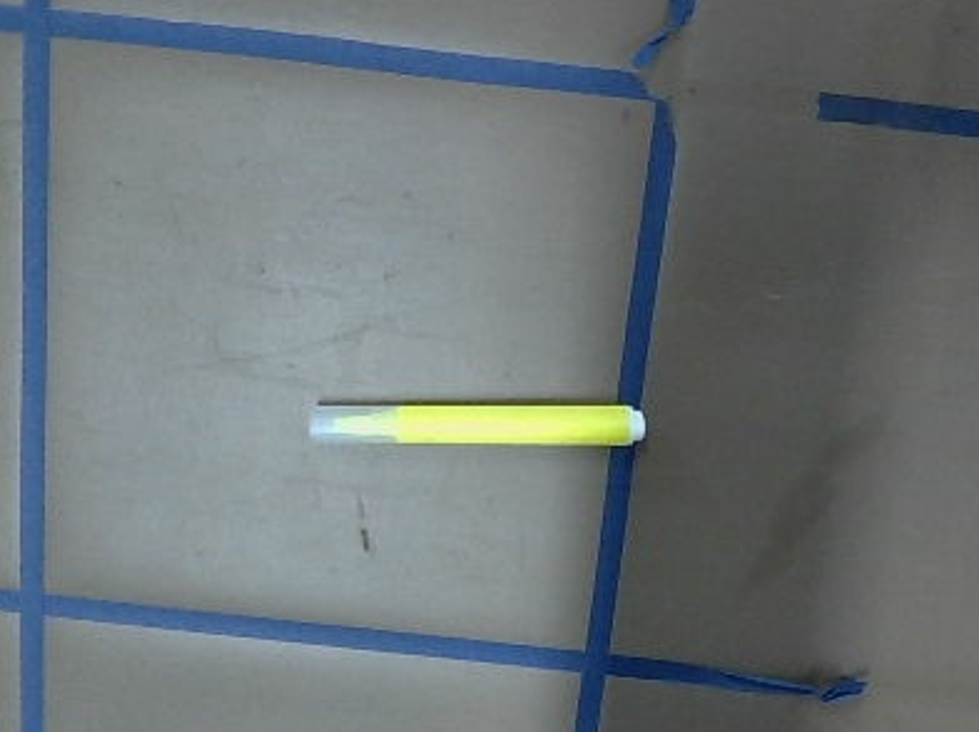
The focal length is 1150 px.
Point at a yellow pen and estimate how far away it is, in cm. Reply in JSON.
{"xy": [409, 422], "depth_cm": 46.0}
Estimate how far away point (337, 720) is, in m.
0.500
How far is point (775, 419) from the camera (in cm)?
46.5
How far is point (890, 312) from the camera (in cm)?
45.5
